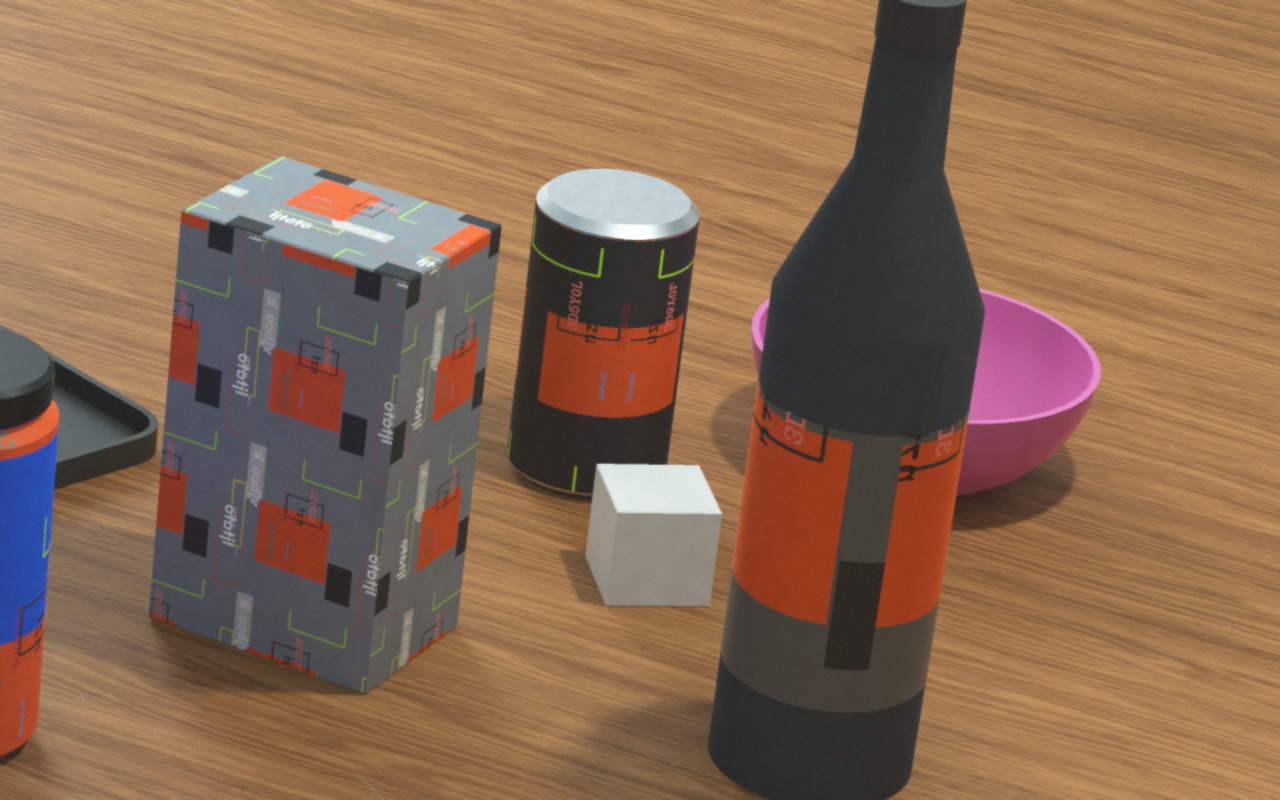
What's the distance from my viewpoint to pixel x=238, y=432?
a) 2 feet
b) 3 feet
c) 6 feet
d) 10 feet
c) 6 feet
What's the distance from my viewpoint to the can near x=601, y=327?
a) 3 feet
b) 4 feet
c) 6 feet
c) 6 feet
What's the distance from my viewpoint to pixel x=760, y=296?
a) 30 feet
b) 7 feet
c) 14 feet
b) 7 feet
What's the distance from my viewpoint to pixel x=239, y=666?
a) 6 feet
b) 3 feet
a) 6 feet
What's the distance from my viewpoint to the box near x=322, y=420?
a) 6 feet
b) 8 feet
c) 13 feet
a) 6 feet
